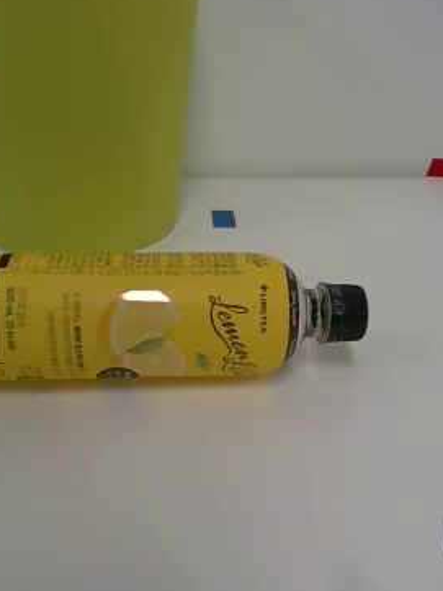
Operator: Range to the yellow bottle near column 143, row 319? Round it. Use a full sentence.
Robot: In camera coordinates, the yellow bottle near column 143, row 319 has a depth of 12 inches.
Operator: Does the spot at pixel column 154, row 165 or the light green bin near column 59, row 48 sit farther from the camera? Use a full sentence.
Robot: Between the light green bin near column 59, row 48 and the spot at pixel column 154, row 165, the one that lies farther from the camera is the spot at pixel column 154, row 165.
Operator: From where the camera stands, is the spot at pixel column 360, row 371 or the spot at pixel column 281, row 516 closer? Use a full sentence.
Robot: Weighing the spot at pixel column 360, row 371 against the spot at pixel column 281, row 516 for camera distance, the nearer is the spot at pixel column 281, row 516.
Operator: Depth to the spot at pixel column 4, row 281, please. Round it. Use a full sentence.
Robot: The spot at pixel column 4, row 281 lies at roughly 12 inches from the camera.
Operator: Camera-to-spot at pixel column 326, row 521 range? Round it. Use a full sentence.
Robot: The camera is separated from the spot at pixel column 326, row 521 by 10 inches.
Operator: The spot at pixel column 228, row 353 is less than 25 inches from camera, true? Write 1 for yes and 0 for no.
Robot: 1
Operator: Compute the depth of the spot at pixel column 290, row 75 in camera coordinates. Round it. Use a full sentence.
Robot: The camera is separated from the spot at pixel column 290, row 75 by 23 inches.
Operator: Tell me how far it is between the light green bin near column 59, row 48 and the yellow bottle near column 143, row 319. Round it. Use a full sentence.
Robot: The vector from the light green bin near column 59, row 48 to the yellow bottle near column 143, row 319 has a length of 7 inches.
